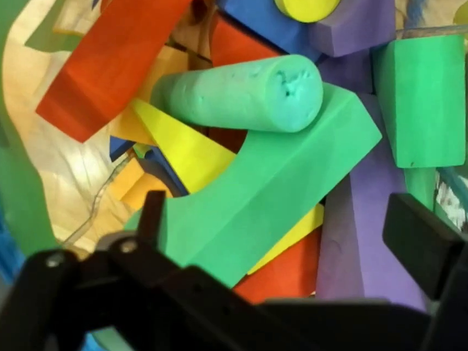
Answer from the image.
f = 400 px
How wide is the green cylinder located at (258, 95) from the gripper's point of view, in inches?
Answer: 1.4 inches
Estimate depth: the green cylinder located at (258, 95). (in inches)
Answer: 7.6 inches
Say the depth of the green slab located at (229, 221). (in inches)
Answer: 8.2 inches
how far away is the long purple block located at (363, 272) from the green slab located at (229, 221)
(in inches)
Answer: 3.5 inches
